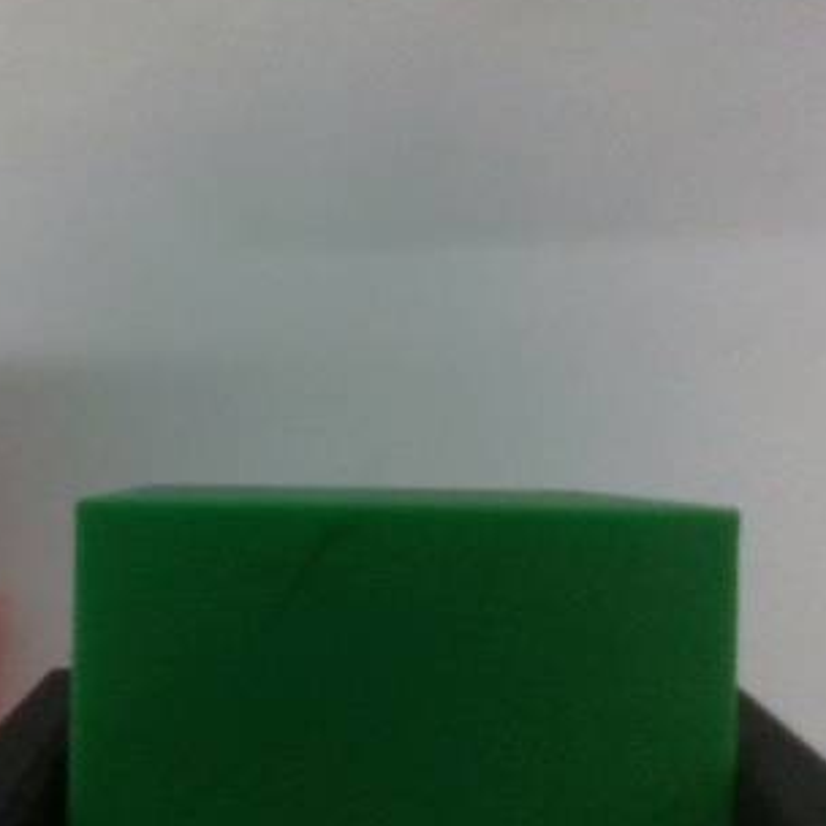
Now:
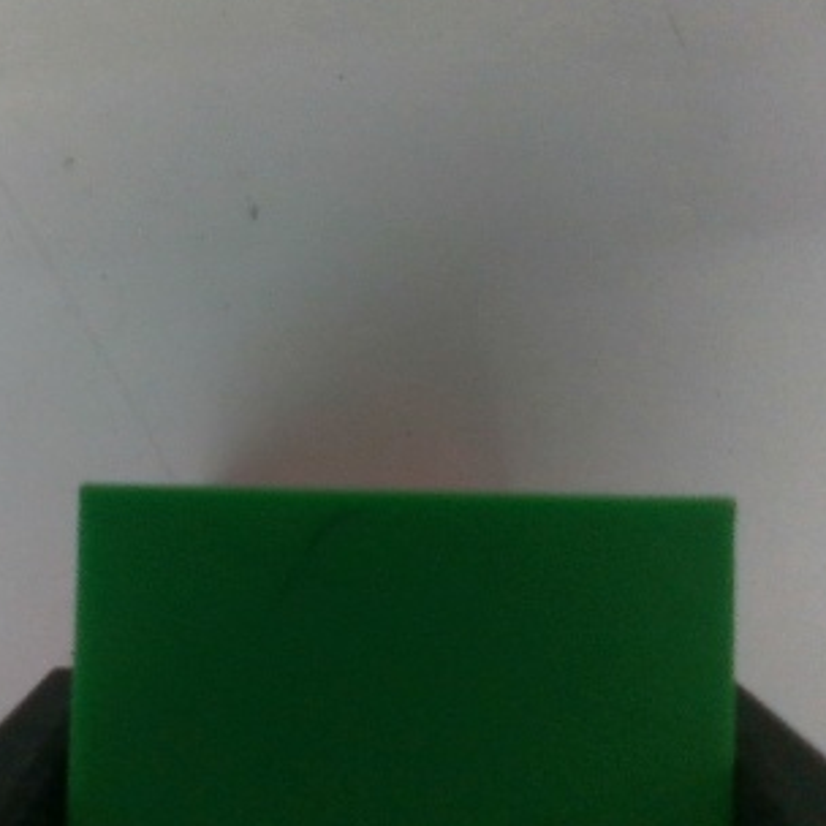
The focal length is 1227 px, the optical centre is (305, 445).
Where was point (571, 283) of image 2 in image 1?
[79, 396]
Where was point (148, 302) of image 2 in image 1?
out of view
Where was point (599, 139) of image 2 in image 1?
[111, 287]
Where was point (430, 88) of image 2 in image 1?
out of view
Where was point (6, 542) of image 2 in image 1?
out of view
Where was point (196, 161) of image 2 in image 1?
out of view
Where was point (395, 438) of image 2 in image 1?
out of view
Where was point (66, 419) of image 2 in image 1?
out of view
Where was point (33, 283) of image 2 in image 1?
out of view
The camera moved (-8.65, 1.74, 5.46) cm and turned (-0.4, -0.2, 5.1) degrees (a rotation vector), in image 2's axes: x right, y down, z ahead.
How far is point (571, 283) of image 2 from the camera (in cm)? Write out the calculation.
In image 1: (79, 396)
Lens distortion: small
With the camera's turn undone = (79, 396) rotated by (0.4, 0.2, -5.1) degrees = (80, 408)
Parallax in x = 80 - 571 = -491 px
Pixels from centre = 80 - 305 = -225 px
Depth = (focal length × move right - pixels from centre × move ahead) / parallax = (1227 × (-8.65) - (-225) × 5.46) / (-491) = (-10613.55 - (-1228.5)) / (-491) = -9385.05 / (-491) = 19.1 cm
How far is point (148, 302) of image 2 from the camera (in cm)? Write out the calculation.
In image 1: out of view, so can't triangulate
Depth ≈ 18.6 cm
